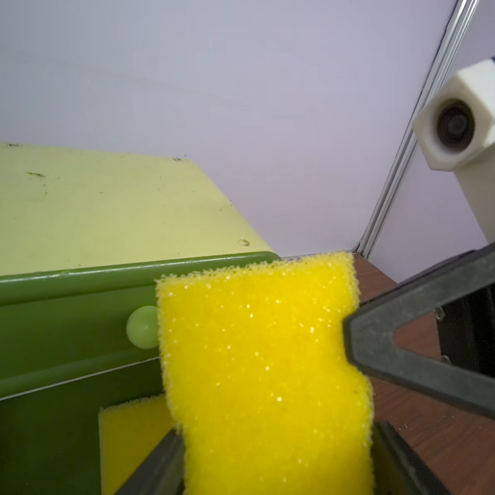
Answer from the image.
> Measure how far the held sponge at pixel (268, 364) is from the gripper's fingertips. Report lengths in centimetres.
3.1
